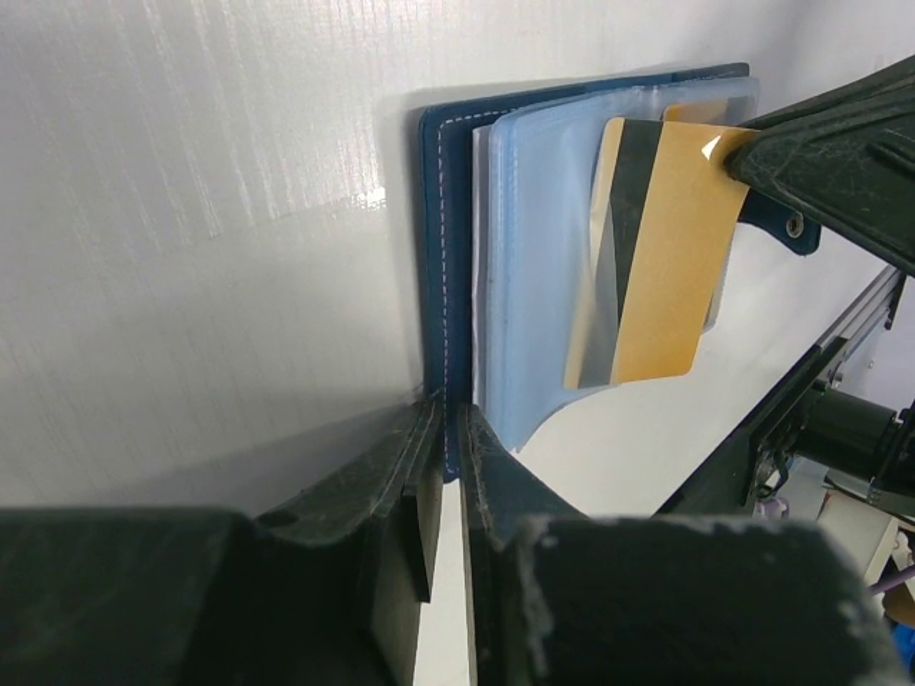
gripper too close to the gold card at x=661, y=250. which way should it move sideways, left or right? Left
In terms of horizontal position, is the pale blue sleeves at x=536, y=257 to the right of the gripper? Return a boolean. True
